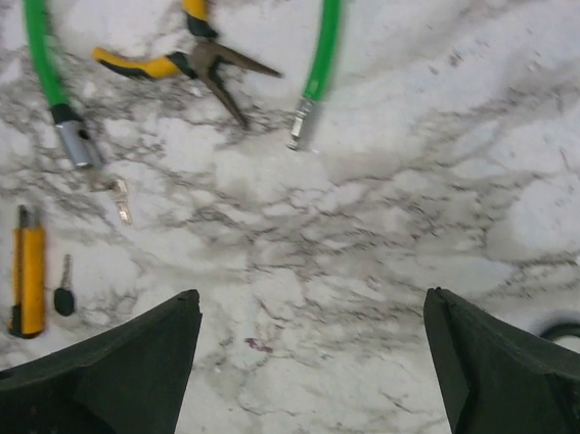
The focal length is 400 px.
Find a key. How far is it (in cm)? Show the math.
Location: (64, 300)
Edges: (63, 266), (63, 316)
Size in the image = 316 - 266 = 50 px
True size ≈ 5.0 cm
Depth = focal length * true size / size in the image = 400 * 5.0 / 50 = 40.0 cm
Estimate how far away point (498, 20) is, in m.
0.217
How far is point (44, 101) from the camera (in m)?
0.359
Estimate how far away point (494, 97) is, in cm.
22.4
